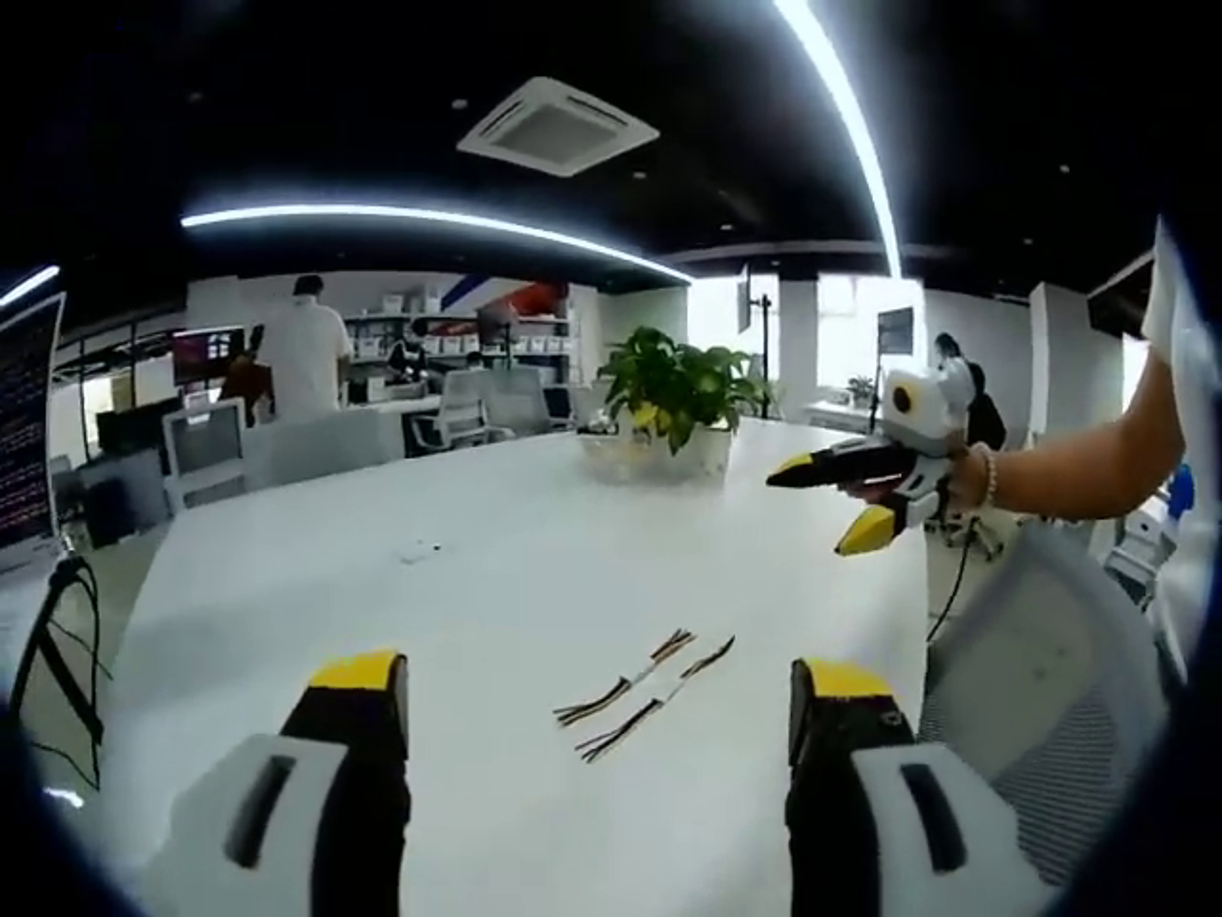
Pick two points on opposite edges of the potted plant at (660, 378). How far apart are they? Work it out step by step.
Real size ~ 32.4 cm
Edges: (614, 350), (738, 426)
Size in the image = sqrt((738 - 614)**2 + (426 - 350)**2) = 145 px
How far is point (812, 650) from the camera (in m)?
0.32
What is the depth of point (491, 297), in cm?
581.7
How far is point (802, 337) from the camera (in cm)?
495.2
